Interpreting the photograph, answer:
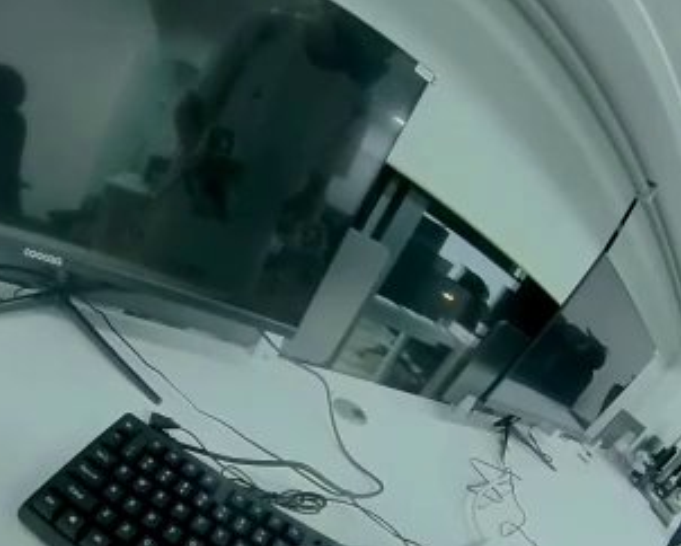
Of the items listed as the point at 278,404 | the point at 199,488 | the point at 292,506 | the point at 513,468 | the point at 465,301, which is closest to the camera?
the point at 199,488

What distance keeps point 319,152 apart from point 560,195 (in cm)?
97.4

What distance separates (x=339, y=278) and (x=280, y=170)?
225mm

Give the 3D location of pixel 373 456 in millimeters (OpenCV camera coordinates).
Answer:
(52, 266, 449)

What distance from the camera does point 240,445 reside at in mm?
344

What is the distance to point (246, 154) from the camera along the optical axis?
0.35 meters

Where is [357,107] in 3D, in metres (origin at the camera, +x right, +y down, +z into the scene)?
(0.019, -0.181, 0.378)

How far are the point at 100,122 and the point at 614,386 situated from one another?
121.6 centimetres

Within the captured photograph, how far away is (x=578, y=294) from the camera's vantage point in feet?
1.87

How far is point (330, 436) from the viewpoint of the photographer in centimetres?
44.4

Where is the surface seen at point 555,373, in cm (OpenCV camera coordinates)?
(47.6, 19.2, 66.3)

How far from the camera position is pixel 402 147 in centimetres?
81.4

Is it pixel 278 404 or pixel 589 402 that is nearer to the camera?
pixel 278 404

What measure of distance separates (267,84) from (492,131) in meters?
0.73

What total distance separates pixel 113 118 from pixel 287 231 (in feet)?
0.69

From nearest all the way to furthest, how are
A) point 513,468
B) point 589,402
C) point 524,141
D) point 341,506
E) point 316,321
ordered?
point 341,506 → point 316,321 → point 513,468 → point 589,402 → point 524,141

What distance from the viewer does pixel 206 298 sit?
38.2cm

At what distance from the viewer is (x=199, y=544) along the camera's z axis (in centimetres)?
18.3

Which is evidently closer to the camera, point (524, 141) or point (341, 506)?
point (341, 506)

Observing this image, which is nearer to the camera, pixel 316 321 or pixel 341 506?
pixel 341 506

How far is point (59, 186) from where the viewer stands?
29.4cm

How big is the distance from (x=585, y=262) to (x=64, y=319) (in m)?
1.52

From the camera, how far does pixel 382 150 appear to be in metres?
0.40
